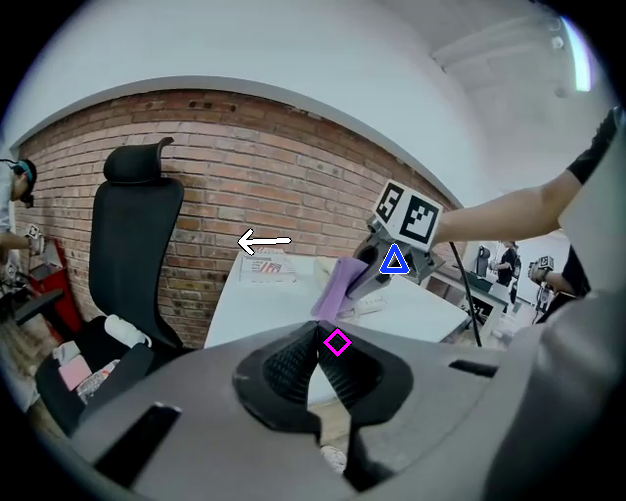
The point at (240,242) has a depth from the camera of 62.1 cm.
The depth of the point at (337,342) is 7.8 cm.
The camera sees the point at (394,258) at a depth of 19.1 cm.
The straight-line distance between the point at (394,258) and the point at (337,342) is 15.6 cm.
